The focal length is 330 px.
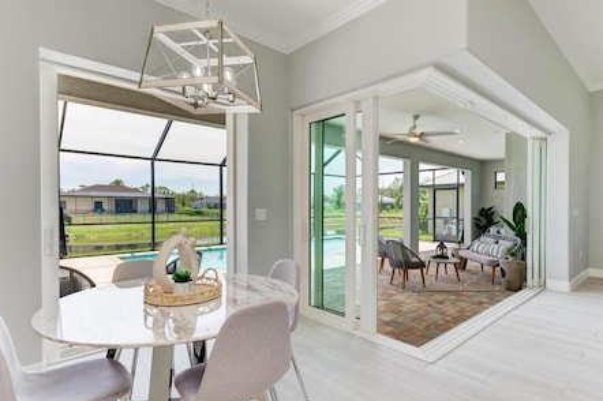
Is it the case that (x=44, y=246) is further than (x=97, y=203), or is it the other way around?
(x=97, y=203)

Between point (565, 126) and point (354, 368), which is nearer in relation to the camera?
point (354, 368)

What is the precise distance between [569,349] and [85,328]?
136 inches

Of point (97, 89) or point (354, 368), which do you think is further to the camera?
point (97, 89)

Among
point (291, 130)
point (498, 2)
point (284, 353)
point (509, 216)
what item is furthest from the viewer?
point (509, 216)

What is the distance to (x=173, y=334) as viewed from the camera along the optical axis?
4.08 ft

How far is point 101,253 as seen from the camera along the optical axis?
647 centimetres

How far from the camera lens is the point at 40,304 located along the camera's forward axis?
7.59ft

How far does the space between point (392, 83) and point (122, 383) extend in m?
2.73

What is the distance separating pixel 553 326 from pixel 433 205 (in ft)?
28.8

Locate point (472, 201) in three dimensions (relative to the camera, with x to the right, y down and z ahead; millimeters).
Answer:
(5474, 30, 10143)

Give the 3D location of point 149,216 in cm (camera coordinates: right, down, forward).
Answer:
(-303, 32, 677)

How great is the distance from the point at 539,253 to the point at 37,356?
5.83m

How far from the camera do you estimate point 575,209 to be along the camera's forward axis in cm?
466

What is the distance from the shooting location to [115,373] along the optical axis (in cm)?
153

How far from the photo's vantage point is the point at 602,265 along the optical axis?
5.15 m

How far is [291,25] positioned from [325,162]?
4.62 ft

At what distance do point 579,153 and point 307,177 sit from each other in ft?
14.3

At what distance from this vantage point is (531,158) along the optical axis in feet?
15.6

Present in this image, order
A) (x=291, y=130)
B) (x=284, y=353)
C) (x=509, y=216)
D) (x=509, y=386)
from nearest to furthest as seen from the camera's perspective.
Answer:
(x=284, y=353), (x=509, y=386), (x=291, y=130), (x=509, y=216)

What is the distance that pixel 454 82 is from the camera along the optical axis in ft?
9.05

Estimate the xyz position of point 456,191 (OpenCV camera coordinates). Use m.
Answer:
(5.30, -0.29, 10.89)

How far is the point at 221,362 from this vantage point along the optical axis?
49.0 inches
